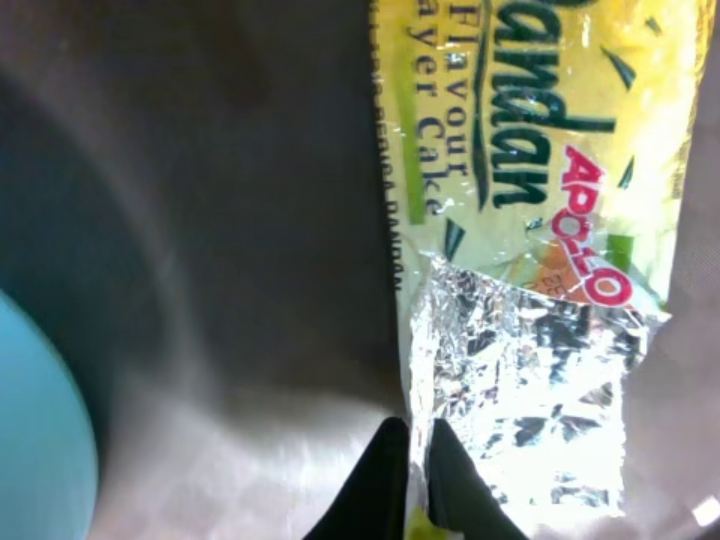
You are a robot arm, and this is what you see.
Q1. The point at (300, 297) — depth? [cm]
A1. 9.7 cm

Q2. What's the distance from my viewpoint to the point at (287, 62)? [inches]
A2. 3.4 in

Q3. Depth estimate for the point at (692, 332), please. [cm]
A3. 9.6 cm

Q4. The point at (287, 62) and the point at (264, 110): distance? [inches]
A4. 0.4 in

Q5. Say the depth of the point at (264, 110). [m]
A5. 0.088 m

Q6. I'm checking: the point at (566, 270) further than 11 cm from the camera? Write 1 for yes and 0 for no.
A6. 0

